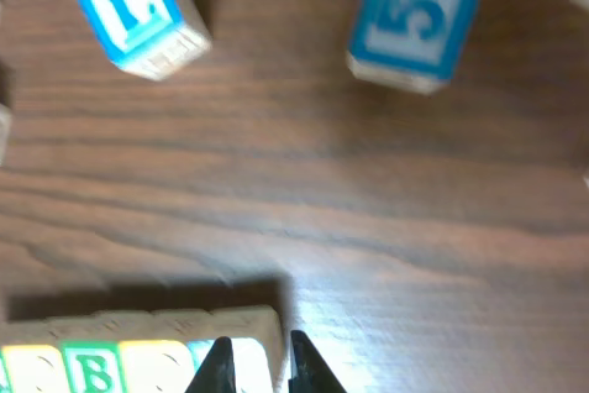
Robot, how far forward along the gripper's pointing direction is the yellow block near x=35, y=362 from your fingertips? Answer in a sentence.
The axial distance from the jaws to the yellow block near x=35, y=362 is 63 mm.
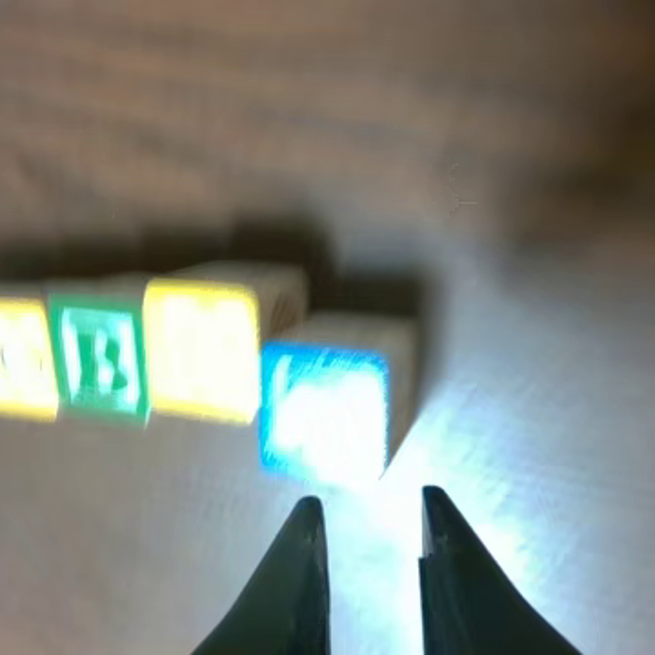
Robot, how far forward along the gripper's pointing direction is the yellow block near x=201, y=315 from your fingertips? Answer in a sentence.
The axial distance from the jaws to the yellow block near x=201, y=315 is 54 mm.
